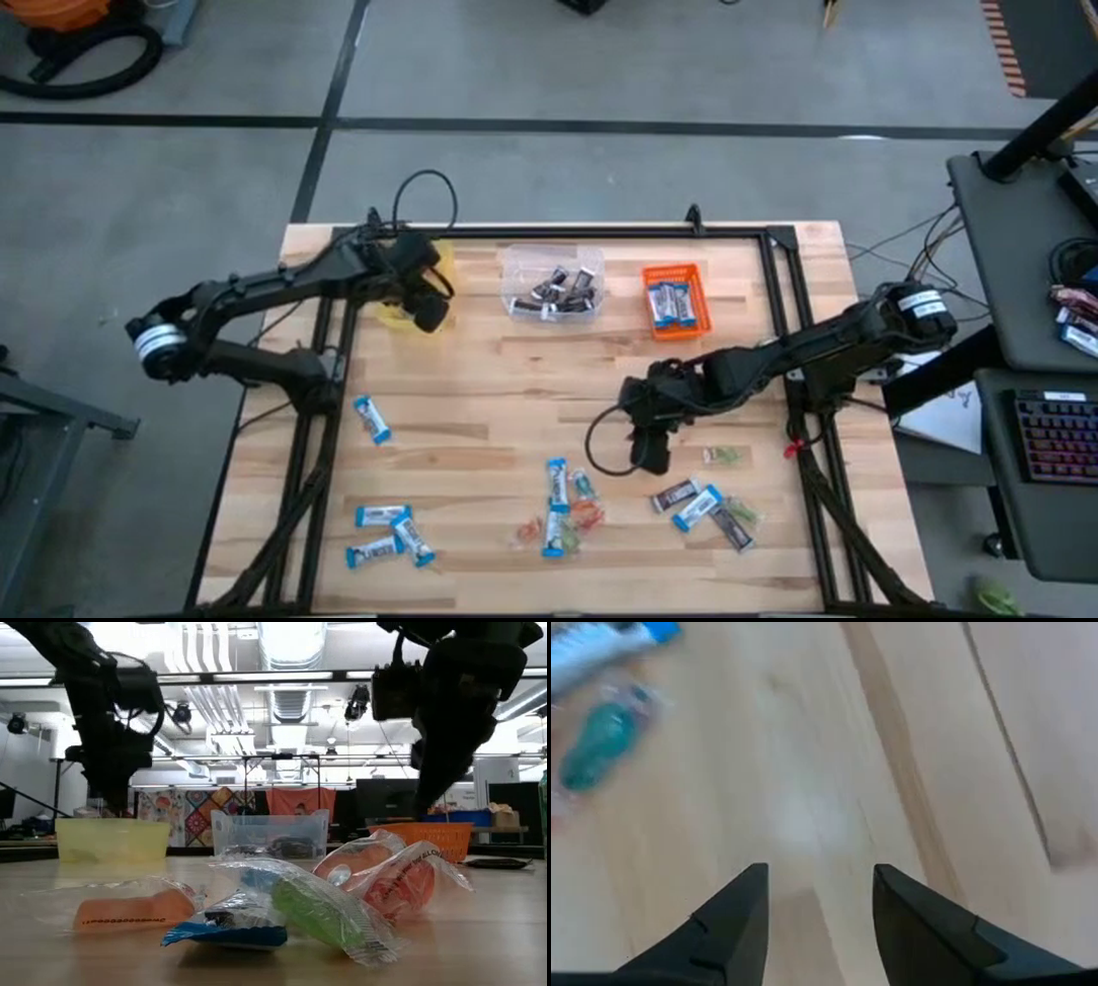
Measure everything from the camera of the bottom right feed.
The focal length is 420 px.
(1) Which direction along each gripper axis, and how far, to get the fingertips on the blue-and-white bar at [561, 657]?
Solution: 11.0 cm left, 5.7 cm up, 9.6 cm forward
